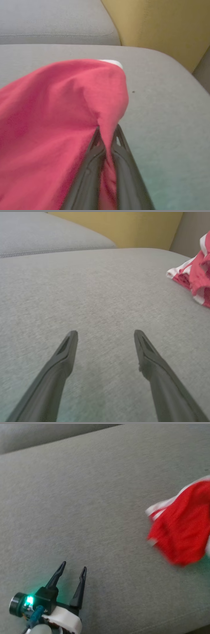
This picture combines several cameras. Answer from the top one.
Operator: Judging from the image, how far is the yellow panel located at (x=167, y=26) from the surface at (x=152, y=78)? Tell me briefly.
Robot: Estimated: 28.5 cm.
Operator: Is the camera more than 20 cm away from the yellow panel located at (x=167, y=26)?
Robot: yes
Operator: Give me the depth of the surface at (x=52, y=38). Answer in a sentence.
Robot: That's 45.9 cm.
